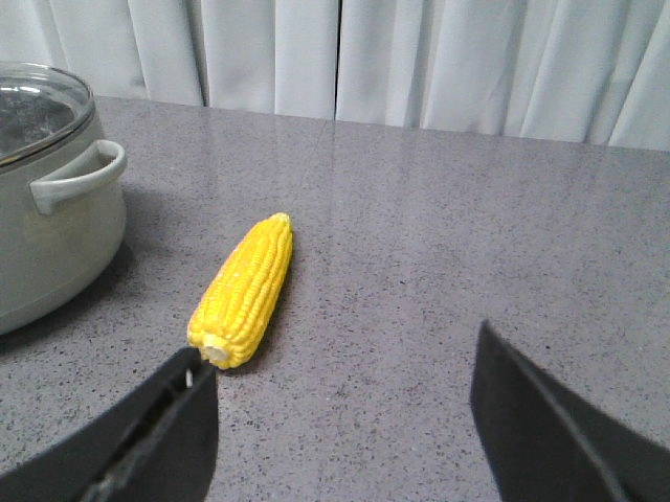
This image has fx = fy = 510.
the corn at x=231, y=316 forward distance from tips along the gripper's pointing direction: 0.210 m
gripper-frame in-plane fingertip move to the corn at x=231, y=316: left: 0.072 m and down: 0.100 m
